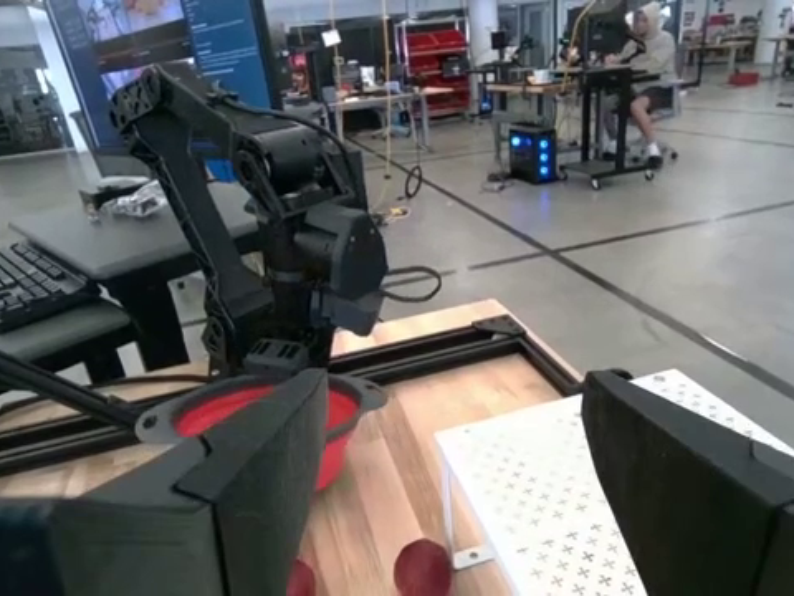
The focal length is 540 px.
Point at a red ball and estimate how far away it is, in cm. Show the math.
Position in the image: (422, 565)
Edge pixels: (396, 567), (450, 567)
Size in the image = 450 − 396 = 54 px
True size ≈ 4.3 cm
Depth = focal length × true size ÷ size in the image = 540 × 4.3 ÷ 54 = 43.0 cm
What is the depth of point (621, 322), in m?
2.546
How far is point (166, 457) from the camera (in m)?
0.068
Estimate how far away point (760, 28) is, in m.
5.729
